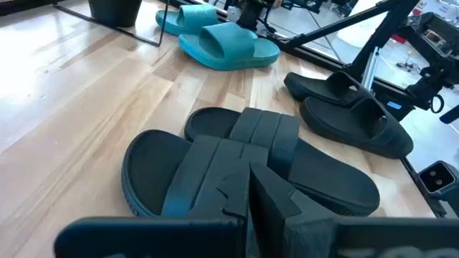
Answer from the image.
[request] Should the end effector go left or right so it's aligned with the strap seen at [224, 35]? Answer in a sentence.
[reply] To center on the strap seen at [224, 35], the arm must translate left.
[request] Is the black rubber slide seen at [361, 125] positioned to the left or right of the gripper in this frame? Answer in a sentence.
[reply] Relative to the end effector, the black rubber slide seen at [361, 125] falls on the right.
[request] What is the depth gap between the gripper fingertips and the black rubber slide seen at [361, 125], along the approach direction only? (in centimeters) Answer in a sentence.
[reply] The forward offset of the black rubber slide seen at [361, 125] from the gripper's fingertips along the gripper's axis is 32.7 cm.
[request] If we only count the gripper's forward direction, how far is the strap seen at [224, 35] from the fingertips? (in centimeters) Answer in a sentence.
[reply] In the pointing direction, the distance still to close between the jaws and the strap seen at [224, 35] is 40.8 cm.
